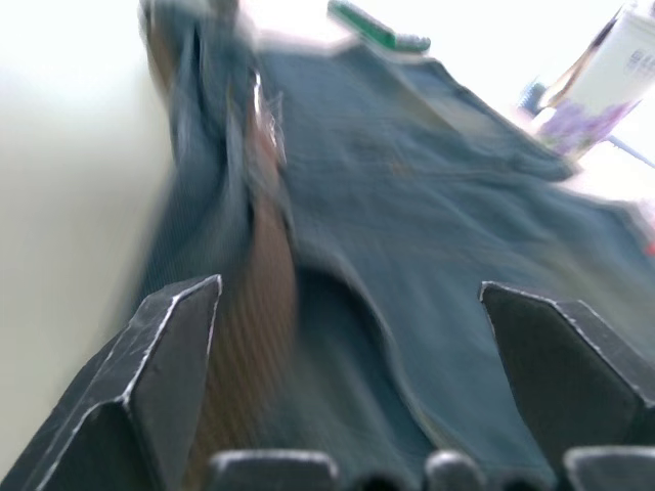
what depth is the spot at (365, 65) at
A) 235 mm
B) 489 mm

B

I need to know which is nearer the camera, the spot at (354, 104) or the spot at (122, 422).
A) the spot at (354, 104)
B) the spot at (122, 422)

B

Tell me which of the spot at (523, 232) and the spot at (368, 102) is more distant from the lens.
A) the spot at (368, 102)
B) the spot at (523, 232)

A

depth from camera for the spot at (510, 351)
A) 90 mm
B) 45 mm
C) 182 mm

A

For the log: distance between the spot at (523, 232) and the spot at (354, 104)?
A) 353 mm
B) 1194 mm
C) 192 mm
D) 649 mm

C

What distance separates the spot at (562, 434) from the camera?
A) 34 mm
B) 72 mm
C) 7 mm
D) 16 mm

B

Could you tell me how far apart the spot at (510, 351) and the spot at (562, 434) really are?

21 mm

